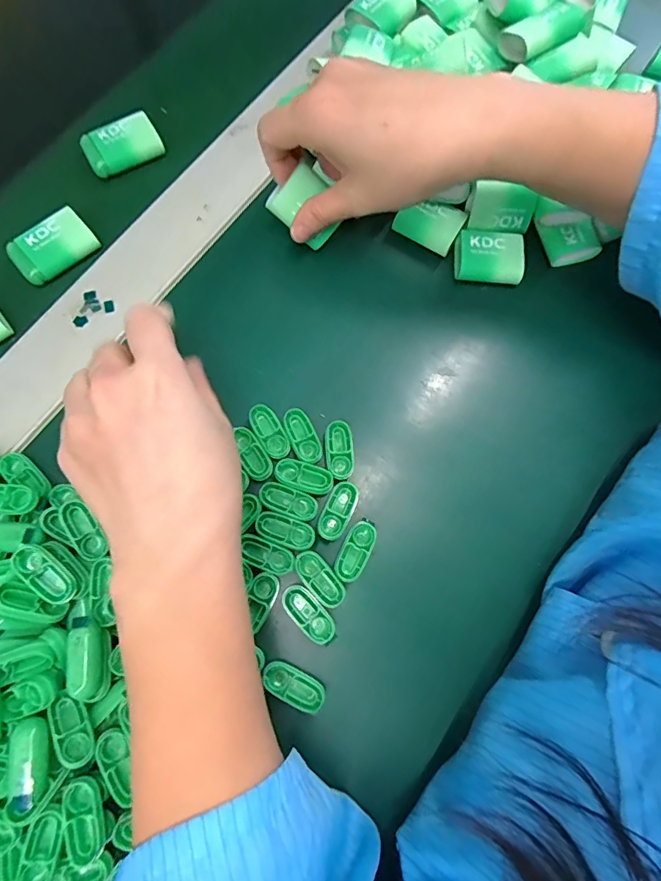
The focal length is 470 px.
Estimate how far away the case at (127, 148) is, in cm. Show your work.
Edge pixels: (87, 161), (157, 132)
True size ~ 5.3 cm
Size in the image = sqrt((157 - 87)**2 + (161 - 132)**2) = 76 px
Depth = focal length * true size / size in the image = 470 * 5.3 / 76 = 32.8 cm
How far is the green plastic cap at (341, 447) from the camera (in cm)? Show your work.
Edge pixels: (337, 420), (341, 480)
True size ~ 3.5 cm
Size in the image = sqrt((341 - 337)**2 + (480 - 420)**2) = 60 px
Depth = focal length * true size / size in the image = 470 * 3.5 / 60 = 27.4 cm
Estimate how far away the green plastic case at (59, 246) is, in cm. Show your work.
Edge pixels: (17, 270), (87, 225)
True size ~ 5.4 cm
Size in the image = sqrt((87 - 17)**2 + (270 - 225)**2) = 83 px
Depth = focal length * true size / size in the image = 470 * 5.4 / 83 = 30.6 cm
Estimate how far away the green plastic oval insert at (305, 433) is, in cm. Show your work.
Edge pixels: (289, 410), (316, 464)
True size ~ 3.6 cm
Size in the image = sqrt((316 - 289)**2 + (464 - 410)**2) = 60 px
Depth = focal length * true size / size in the image = 470 * 3.6 / 60 = 28.2 cm
